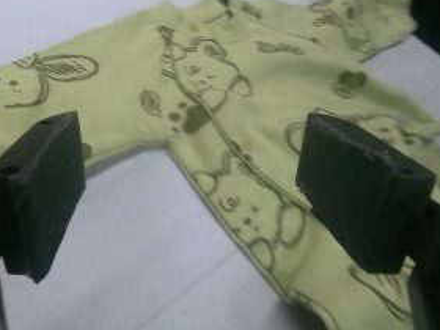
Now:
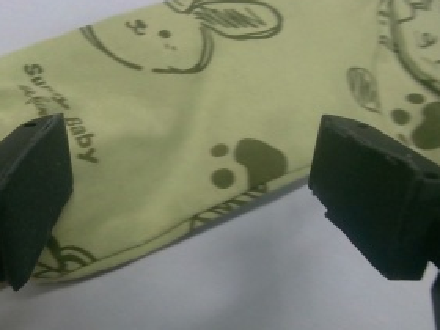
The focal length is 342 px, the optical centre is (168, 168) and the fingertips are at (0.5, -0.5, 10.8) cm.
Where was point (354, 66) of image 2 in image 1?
[145, 90]
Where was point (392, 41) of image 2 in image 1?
[171, 72]
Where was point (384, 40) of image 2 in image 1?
[165, 72]
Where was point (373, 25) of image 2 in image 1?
[158, 64]
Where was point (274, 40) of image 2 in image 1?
[91, 79]
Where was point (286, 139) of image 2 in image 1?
[95, 137]
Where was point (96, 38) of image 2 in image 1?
out of view
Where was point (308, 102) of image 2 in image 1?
[112, 115]
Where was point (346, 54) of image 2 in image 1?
[140, 83]
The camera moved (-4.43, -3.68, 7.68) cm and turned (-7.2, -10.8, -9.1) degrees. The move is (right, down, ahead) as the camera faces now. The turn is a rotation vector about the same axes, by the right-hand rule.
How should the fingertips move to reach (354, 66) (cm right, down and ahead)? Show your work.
In image 1: (145, 90)
Lens distortion: small
With the camera's turn undone = (145, 90) rotated by (7.2, 10.8, 9.1) degrees = (227, 45)
Parallax in x = 227 − 354 = -127 px
Pixels from centre = 227 − 168 = 59 px
Depth = (focal length × move right − pixels from centre × move ahead) / parallax = (342 × (-4.43) − 59 × 7.68) / (-127) = (-1515.06 − 453.12) / (-127) = -1968.18 / (-127) = 15.5 cm
Right of the camera = (x − centre x) × depth / focal length = (354 − 168) × 15.5 / 342 = 8.4 cm
Down from the camera = (y − centre y) × depth / focal length = (66 − 168) × 15.5 / 342 = -4.6 cm
From the fingertips = (right, down, depth) − fingertips = (8.4, -4.6, 15.5) − (0.5, -0.5, 10.8) = (7.9, -4.1, 4.7) cm
Between the fingers? no
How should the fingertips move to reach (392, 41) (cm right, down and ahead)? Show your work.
In image 1: (171, 72)
Lens distortion: small
With the camera's turn undone = (171, 72) rotated by (7.2, 10.8, 9.1) degrees = (258, 28)
Parallax in x = 258 − 392 = -134 px
Pixels from centre = 258 − 168 = 90 px
Depth = (focal length × move right − pixels from centre × move ahead) / parallax = (342 × (-4.43) − 90 × 7.68) / (-134) = (-1515.06 − 691.2) / (-134) = -2206.26 / (-134) = 16.5 cm
Right of the camera = (x − centre x) × depth / focal length = (392 − 168) × 16.5 / 342 = 10.8 cm
Down from the camera = (y − centre y) × depth / focal length = (41 − 168) × 16.5 / 342 = -6.1 cm
From the fingertips = (right, down, depth) − fingertips = (10.8, -6.1, 16.5) − (0.5, -0.5, 10.8) = (10.3, -5.6, 5.7) cm
Between the fingers? no
